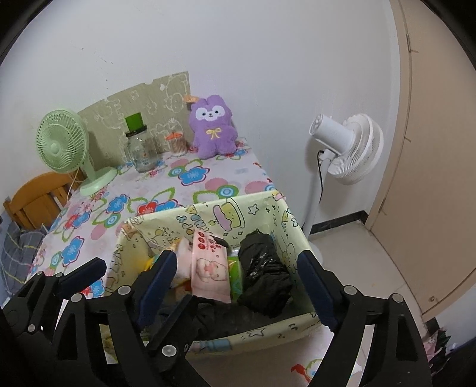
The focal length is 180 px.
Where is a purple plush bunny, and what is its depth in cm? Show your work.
Position in the image: (210, 117)
Edge pixels: (192, 130), (231, 122)
Size in pixels = sqrt((231 - 192)^2 + (130 - 122)^2) = 40 px
Actual size ≈ 12.1 cm
Distance from the camera = focal length * actual size / size in pixels = 180 * 12.1 / 40 = 54.5 cm
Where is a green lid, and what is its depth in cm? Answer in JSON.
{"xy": [134, 121], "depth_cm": 44.3}
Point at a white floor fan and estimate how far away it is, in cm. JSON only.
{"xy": [354, 144], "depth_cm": 51.7}
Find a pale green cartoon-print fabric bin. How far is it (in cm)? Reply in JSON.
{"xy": [230, 218], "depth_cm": 22.0}
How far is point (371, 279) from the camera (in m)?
0.828
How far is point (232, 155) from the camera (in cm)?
53.7
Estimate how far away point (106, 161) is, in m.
0.606
